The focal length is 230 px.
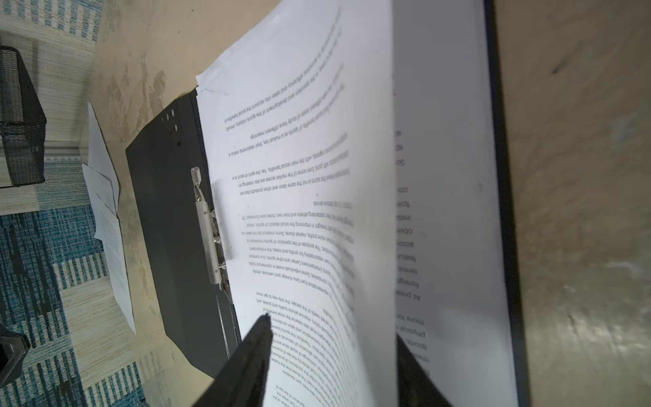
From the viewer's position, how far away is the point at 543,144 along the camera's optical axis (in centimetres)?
8.3

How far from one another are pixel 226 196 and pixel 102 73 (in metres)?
0.403

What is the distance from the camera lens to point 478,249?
0.100m

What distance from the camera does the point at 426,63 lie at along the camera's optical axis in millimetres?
102

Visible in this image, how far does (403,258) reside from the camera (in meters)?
0.120

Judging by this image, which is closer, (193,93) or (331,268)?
(331,268)

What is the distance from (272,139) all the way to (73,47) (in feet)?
1.777

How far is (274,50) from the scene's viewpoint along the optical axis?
151mm

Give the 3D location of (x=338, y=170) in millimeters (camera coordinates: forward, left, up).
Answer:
(133, -10, 17)

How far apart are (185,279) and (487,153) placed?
1.121 ft

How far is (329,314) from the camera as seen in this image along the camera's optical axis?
157 millimetres

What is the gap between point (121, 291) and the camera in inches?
23.47

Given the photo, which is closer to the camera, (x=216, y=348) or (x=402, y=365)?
(x=402, y=365)

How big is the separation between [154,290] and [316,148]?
445mm

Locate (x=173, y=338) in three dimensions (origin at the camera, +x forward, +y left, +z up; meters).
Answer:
(0.379, 0.246, -0.213)

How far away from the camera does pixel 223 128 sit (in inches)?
7.69

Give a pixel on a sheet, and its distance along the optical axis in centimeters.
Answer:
(309, 211), 15.1 centimeters

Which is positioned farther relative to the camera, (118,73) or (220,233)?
(118,73)
